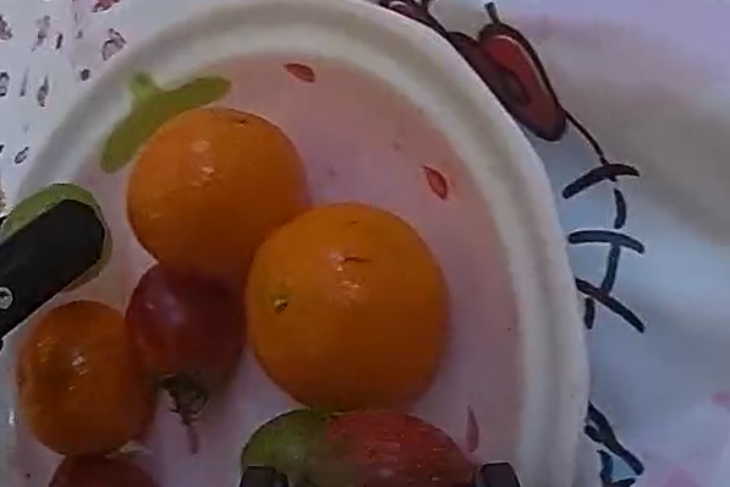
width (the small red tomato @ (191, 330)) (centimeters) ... 3.3
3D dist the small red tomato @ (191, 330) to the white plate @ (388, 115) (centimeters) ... 7.0
